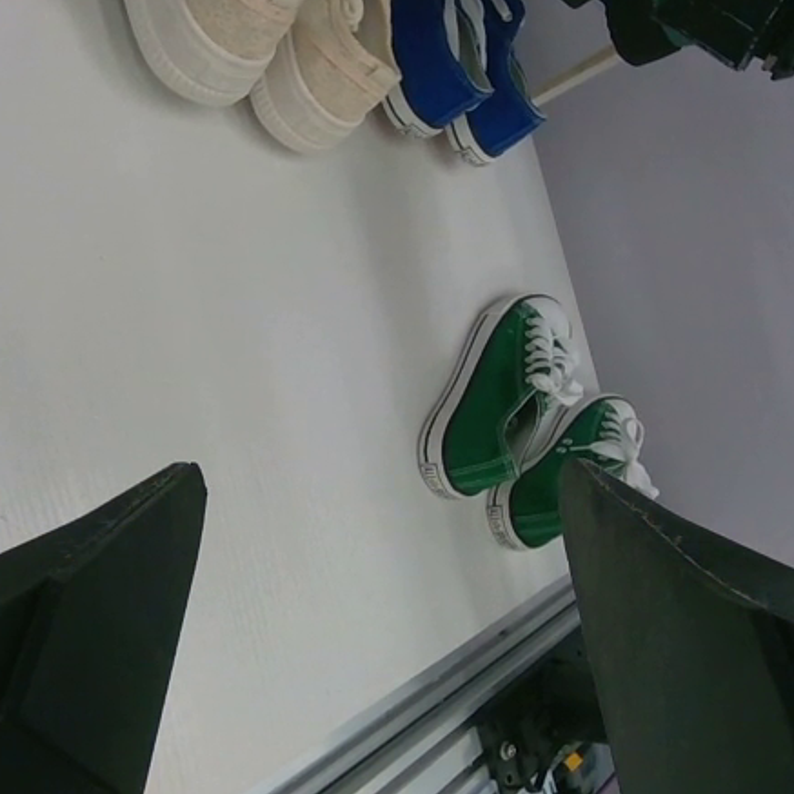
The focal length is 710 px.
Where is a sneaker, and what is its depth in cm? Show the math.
Location: (513, 378)
Endpoints: (453, 376), (545, 422)
Size in pixels = sqrt((545 - 453)**2 + (422 - 376)**2) = 103 px
Physical size ~ 8.8 cm
Distance from the camera = focal length * physical size / size in pixels = 710 * 8.8 / 103 = 60.7 cm
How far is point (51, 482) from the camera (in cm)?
35.9
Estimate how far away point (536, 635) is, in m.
0.63
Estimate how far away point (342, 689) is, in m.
0.47
